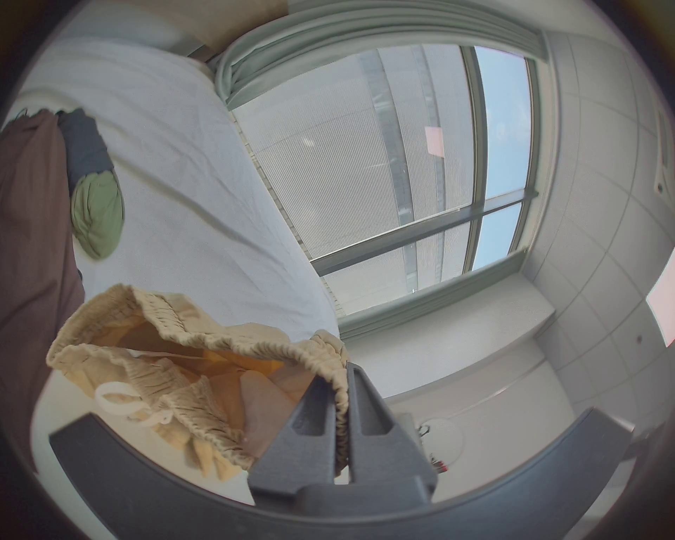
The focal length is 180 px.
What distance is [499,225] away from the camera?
1656mm

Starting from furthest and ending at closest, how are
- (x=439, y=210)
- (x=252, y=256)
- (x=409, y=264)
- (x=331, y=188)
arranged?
(x=409, y=264) > (x=439, y=210) > (x=331, y=188) > (x=252, y=256)

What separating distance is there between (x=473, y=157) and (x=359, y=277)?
149.6 cm

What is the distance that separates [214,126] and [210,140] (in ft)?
0.409

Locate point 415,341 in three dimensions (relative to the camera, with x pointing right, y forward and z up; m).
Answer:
(0.904, 1.941, -0.828)

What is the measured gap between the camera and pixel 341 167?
3.734ft

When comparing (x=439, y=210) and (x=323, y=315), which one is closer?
(x=323, y=315)

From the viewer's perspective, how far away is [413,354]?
1856mm

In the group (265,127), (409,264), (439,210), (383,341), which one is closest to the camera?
(265,127)

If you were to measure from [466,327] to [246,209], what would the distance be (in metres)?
2.414

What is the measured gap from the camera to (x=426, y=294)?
1.844 m

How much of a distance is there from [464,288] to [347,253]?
1529 mm

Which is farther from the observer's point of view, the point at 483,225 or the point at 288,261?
the point at 483,225

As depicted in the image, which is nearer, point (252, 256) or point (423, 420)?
point (252, 256)

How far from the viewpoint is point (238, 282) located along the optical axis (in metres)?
0.488

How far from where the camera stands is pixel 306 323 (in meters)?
0.869

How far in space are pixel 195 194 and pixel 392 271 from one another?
163.4 centimetres

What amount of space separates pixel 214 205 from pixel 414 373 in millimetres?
2188

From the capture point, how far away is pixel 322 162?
1.098 metres

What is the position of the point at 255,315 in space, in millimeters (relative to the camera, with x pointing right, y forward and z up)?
(-246, 512, -137)

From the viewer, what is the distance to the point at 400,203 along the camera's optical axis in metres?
1.378

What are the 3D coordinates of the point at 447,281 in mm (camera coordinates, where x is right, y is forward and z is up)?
(1236, 1864, -129)

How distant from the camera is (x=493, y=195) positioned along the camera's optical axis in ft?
4.700
